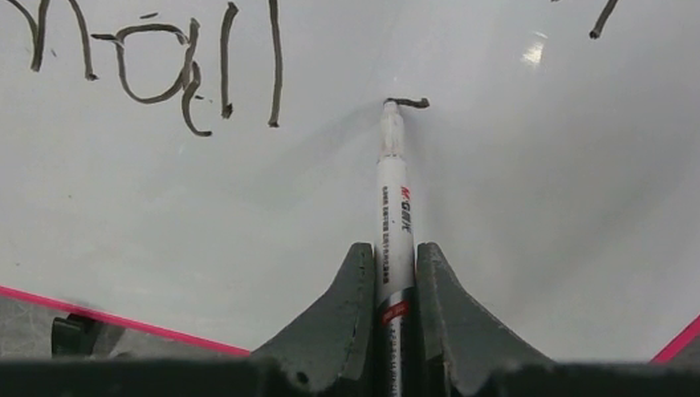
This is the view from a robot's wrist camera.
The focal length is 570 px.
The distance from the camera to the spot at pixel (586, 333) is 9.7 in.
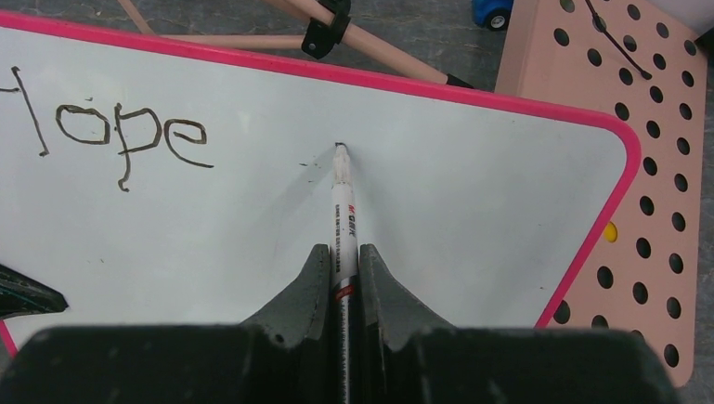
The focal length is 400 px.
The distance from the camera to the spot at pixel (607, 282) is 13.7 in.
